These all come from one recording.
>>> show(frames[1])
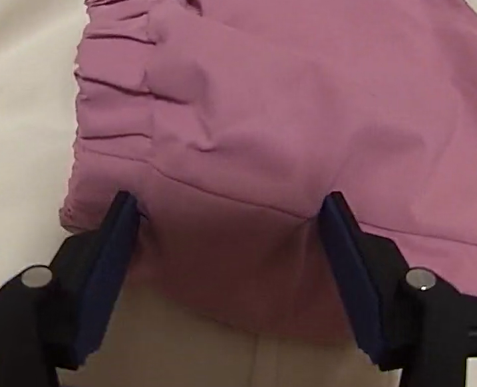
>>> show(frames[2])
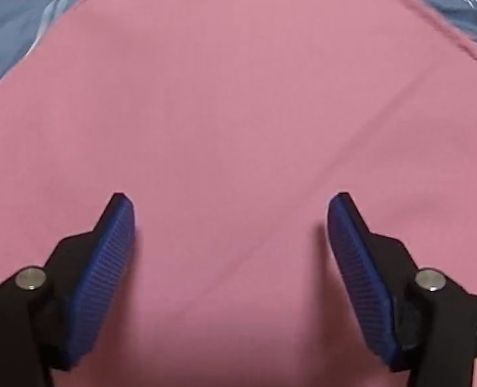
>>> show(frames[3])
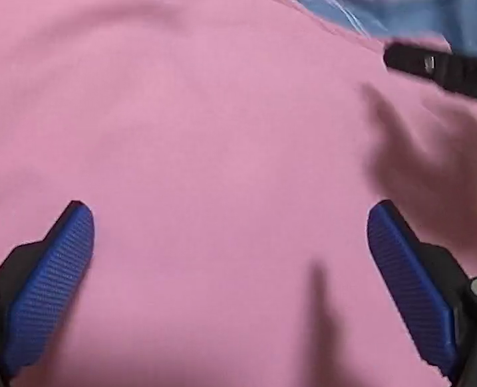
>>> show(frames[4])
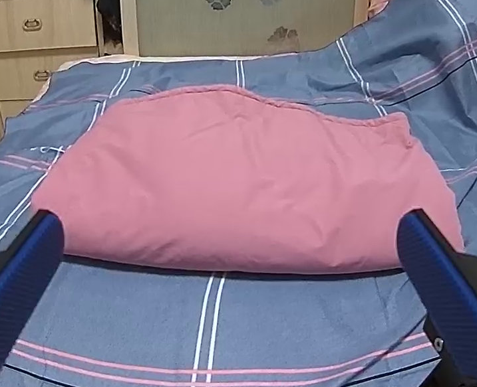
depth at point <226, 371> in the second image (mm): 135
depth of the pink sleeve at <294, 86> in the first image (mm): 113
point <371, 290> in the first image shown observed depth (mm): 81
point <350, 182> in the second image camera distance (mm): 172
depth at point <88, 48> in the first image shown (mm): 111
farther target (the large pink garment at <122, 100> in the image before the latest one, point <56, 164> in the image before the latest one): large pink garment at <122, 100> in the image before the latest one
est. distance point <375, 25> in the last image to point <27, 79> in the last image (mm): 1193
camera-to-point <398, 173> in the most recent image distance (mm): 530
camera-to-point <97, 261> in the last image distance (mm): 483
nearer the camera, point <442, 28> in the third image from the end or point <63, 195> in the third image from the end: point <63, 195> in the third image from the end
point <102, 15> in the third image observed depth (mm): 177
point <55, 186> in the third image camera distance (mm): 137
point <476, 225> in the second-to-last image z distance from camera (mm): 208
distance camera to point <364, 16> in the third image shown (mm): 574
